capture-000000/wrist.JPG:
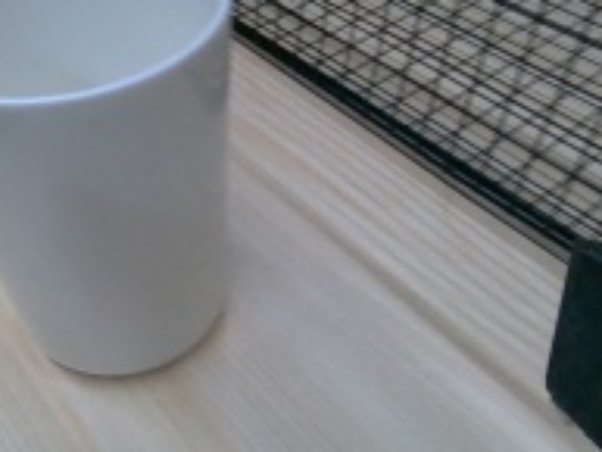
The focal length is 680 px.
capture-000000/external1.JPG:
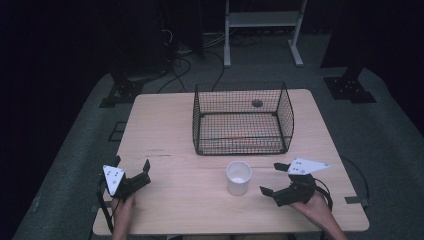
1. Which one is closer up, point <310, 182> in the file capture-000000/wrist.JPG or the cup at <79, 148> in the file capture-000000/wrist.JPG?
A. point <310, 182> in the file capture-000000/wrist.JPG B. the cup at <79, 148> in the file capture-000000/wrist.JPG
B
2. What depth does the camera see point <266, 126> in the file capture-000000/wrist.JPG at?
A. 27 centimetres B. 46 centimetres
A
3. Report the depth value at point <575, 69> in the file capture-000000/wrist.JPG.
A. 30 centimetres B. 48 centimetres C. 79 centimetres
A
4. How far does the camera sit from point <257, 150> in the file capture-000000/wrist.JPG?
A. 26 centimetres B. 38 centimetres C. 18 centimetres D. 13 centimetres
A
